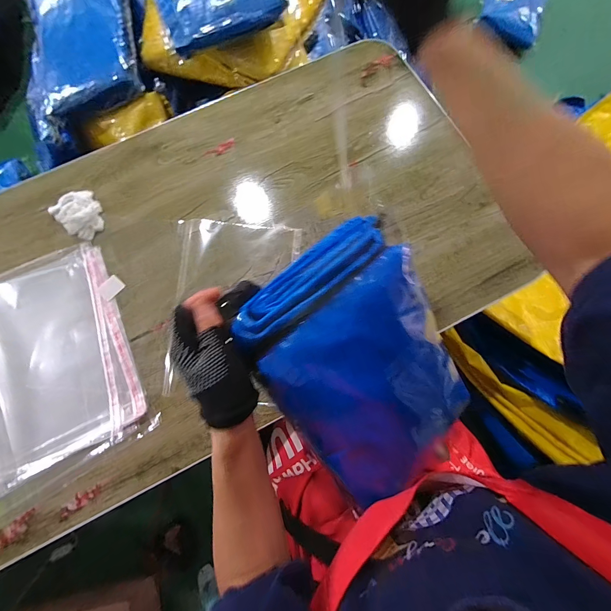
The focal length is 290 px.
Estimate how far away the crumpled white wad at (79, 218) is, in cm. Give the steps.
Edges: (64, 194), (98, 233)
Physical size: about 9.2 cm
Size in the image = sqrt((98 - 64)^2 + (233 - 194)^2) = 52 px
Depth = focal length * physical size / size in the image = 290 * 9.2 / 52 = 51.3 cm
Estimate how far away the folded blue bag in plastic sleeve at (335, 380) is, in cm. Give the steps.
Edges: (268, 282), (422, 467)
Physical size: about 28.8 cm
Size in the image = sqrt((422 - 268)^2 + (467 - 282)^2) = 241 px
Depth = focal length * physical size / size in the image = 290 * 28.8 / 241 = 34.7 cm
